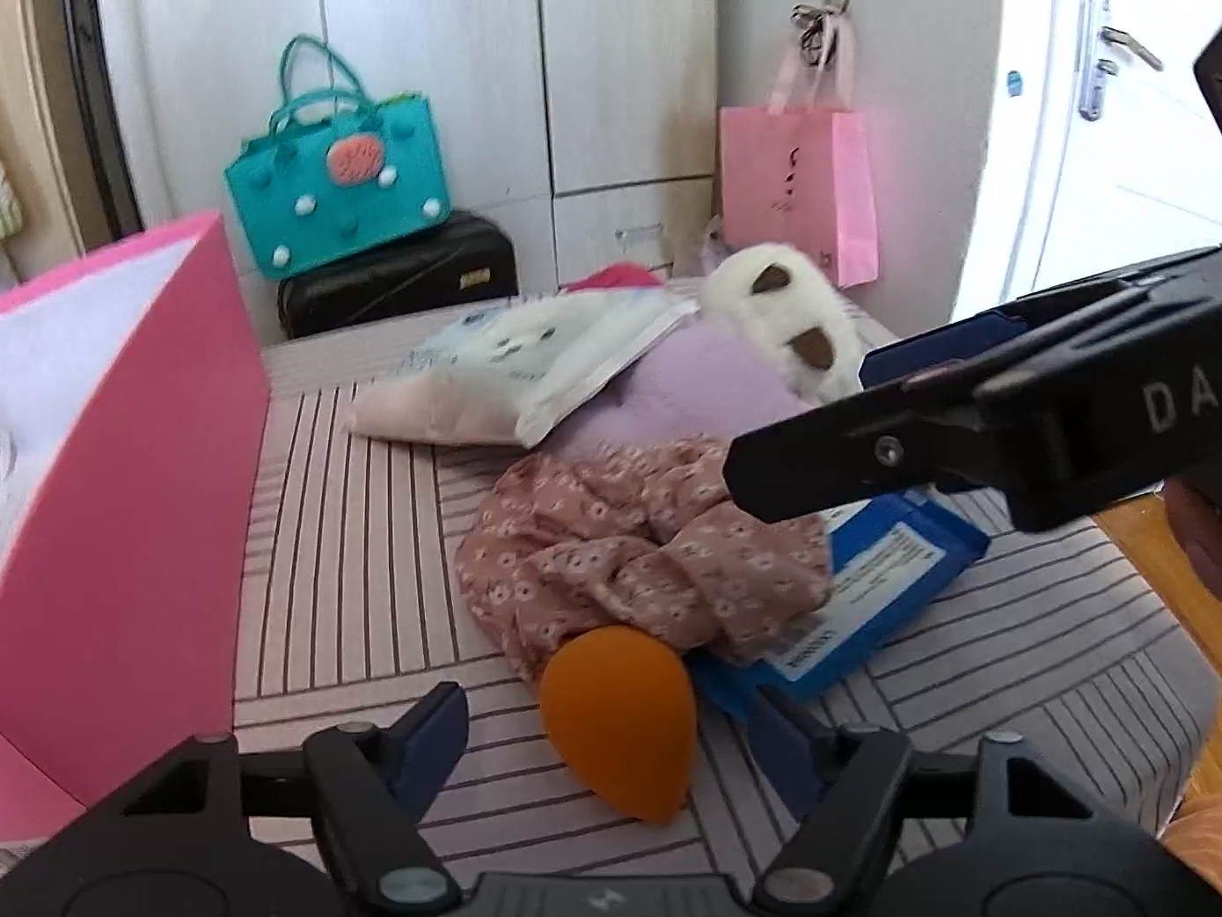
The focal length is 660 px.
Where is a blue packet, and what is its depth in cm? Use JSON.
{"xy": [898, 546], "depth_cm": 22.0}
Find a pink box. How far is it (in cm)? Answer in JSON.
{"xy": [77, 435], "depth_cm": 11.7}
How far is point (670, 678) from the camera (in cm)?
15.9
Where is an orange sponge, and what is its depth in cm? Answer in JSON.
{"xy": [615, 693], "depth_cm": 15.7}
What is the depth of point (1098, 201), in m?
0.63
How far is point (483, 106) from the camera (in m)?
0.90
